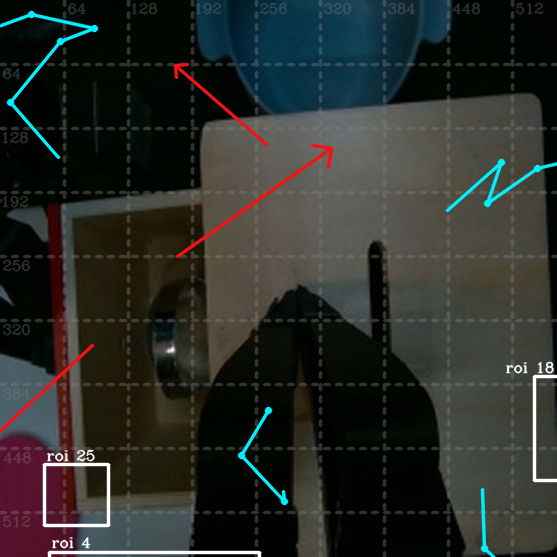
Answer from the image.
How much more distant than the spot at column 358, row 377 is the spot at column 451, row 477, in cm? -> 5.5 cm more distance.
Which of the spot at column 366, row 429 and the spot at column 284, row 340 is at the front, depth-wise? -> Should be the spot at column 366, row 429.
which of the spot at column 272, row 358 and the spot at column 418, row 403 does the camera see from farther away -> The spot at column 272, row 358, by depth.
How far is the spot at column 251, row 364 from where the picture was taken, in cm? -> 9.1 cm from the camera.
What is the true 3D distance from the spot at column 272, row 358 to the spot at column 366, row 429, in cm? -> roughly 3.1 cm
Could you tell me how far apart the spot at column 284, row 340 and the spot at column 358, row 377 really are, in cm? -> About 2.7 cm.
